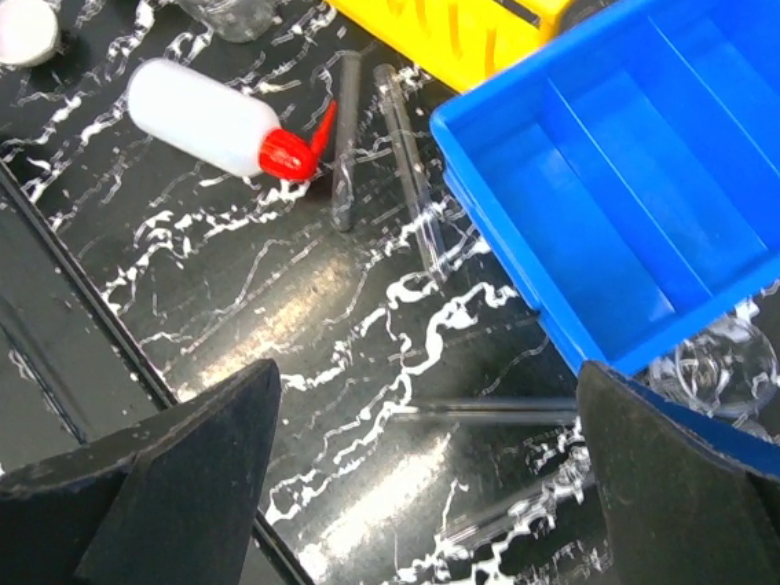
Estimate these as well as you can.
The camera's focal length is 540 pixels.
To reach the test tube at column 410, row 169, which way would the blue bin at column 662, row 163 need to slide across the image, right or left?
left
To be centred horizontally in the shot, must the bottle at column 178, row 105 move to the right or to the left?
right
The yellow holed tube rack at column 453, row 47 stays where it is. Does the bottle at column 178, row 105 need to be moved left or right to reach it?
right
